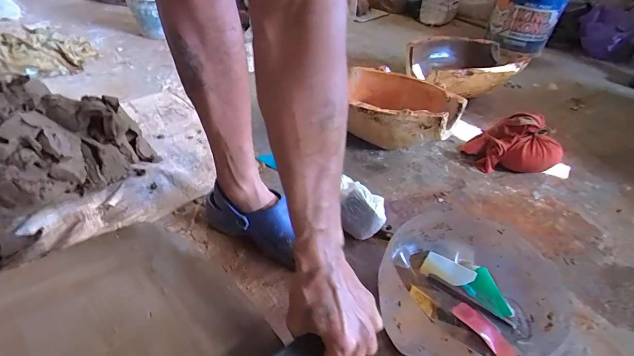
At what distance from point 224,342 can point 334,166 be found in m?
0.23

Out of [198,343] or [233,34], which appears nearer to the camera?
[198,343]

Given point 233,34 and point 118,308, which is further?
point 233,34

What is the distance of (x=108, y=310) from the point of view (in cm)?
40.3

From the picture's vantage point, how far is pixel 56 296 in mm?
416

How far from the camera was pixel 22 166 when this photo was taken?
0.54 m

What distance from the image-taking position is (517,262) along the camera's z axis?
563mm

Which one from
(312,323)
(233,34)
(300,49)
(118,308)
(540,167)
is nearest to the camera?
(300,49)

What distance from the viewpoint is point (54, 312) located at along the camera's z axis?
399 millimetres

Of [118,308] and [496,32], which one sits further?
[496,32]

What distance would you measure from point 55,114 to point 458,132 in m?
1.00

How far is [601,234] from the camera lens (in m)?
0.76

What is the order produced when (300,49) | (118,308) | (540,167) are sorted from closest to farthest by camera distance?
(300,49)
(118,308)
(540,167)

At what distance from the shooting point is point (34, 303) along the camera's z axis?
408 millimetres

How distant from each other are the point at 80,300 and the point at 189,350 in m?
0.15

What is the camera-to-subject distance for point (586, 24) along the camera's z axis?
1.48 metres

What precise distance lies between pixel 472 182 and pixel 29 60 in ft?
4.08

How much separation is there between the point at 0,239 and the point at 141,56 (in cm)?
80.9

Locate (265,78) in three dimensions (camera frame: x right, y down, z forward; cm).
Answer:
(-4.5, -8.8, 31.2)

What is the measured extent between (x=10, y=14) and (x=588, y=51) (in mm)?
2307

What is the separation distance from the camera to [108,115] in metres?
0.62

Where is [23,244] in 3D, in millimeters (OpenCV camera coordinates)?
(-479, 110, 580)

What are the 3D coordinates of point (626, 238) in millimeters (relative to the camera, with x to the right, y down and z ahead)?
(641, 126, 733)
